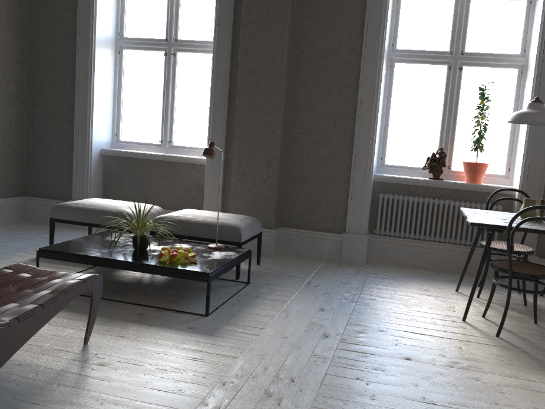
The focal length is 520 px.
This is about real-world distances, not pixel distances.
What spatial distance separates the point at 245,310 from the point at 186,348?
743mm

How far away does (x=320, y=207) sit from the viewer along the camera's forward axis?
17.1ft

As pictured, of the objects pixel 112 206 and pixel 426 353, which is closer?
pixel 426 353

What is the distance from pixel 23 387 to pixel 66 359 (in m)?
0.31

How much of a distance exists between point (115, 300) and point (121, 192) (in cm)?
263

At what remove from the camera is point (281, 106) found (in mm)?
5017

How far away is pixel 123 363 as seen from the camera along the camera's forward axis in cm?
272

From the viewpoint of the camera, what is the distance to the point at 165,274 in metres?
3.51

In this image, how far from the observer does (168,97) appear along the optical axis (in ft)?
19.5

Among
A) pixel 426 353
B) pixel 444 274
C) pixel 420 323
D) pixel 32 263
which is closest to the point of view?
pixel 426 353

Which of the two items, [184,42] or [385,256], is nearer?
[385,256]

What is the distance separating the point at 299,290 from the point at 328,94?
2.01 meters

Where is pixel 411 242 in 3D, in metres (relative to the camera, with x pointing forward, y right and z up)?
(5.17, 1.40, -0.38)

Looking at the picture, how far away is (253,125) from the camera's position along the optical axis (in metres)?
5.12

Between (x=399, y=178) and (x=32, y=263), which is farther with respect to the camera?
(x=399, y=178)

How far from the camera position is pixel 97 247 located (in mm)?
3909

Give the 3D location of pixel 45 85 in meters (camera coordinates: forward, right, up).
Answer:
(5.95, -2.52, 1.32)

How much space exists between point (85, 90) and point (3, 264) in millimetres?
2225

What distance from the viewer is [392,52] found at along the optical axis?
5218 millimetres

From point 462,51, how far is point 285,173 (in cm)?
212

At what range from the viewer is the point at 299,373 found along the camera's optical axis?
2719 millimetres

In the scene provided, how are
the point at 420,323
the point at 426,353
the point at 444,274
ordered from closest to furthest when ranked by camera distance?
the point at 426,353 → the point at 420,323 → the point at 444,274

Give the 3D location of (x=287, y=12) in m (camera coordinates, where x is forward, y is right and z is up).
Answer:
(4.91, 0.14, 1.81)
